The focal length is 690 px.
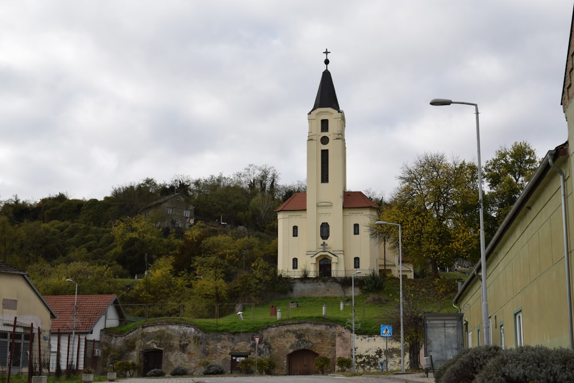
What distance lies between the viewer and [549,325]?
16391 mm

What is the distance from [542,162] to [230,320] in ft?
130

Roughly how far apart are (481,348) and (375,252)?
6101 cm

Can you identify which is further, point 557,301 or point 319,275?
point 319,275

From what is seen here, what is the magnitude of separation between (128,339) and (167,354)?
10.7ft

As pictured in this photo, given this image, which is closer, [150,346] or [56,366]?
[56,366]

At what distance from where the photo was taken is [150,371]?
45781 millimetres

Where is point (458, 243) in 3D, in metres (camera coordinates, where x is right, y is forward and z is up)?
(14.15, 57.28, -4.27)

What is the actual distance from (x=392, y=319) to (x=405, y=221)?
16970 mm

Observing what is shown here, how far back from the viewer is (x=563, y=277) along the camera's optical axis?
15.2 m

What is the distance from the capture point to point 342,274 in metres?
74.6

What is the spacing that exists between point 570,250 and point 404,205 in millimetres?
47171

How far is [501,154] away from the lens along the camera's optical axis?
6066cm

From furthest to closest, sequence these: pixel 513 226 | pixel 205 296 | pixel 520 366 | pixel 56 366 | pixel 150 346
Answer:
pixel 205 296, pixel 150 346, pixel 56 366, pixel 513 226, pixel 520 366

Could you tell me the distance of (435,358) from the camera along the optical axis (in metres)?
30.9

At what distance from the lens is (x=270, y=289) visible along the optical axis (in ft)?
230

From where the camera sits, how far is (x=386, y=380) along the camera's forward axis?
28406 mm

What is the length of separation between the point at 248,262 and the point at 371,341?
111 ft

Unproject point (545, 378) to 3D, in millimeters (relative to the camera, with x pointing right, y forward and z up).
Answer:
(4238, 11367, -3058)

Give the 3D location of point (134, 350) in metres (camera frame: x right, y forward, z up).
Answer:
(-11.30, 51.25, -11.75)

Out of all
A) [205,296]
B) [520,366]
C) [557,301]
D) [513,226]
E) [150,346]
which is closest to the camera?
[520,366]

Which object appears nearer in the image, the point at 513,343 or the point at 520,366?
the point at 520,366

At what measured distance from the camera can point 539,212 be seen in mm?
17250
